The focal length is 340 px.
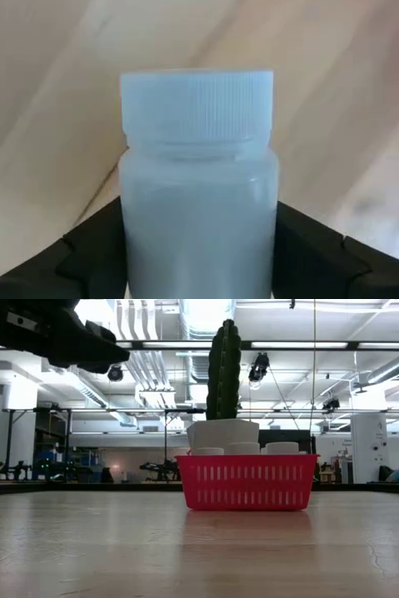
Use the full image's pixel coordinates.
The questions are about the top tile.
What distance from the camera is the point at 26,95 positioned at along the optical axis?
113mm

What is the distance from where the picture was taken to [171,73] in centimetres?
7.0

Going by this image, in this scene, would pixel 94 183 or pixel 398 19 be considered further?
pixel 398 19

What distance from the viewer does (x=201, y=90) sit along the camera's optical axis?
70mm

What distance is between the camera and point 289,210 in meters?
0.094

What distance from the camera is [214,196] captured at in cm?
7.4

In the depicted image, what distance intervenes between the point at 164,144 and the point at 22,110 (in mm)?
70

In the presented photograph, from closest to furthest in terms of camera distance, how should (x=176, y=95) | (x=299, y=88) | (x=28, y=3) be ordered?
(x=176, y=95)
(x=28, y=3)
(x=299, y=88)

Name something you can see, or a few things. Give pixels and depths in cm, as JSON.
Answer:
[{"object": "ribbed cap", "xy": [196, 102], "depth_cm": 7.0}]

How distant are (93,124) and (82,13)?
1.53 inches

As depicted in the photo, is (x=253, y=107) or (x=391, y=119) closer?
(x=253, y=107)

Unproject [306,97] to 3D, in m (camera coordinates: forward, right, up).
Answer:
(0.141, 0.043, 0.021)

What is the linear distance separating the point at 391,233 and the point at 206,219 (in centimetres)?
12.8

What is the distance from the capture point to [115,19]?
11.7cm

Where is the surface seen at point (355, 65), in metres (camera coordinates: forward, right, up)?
(0.145, 0.064, 0.035)

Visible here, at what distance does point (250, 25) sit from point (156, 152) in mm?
79

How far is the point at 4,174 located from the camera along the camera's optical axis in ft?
0.379

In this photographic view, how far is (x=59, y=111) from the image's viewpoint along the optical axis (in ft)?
0.384
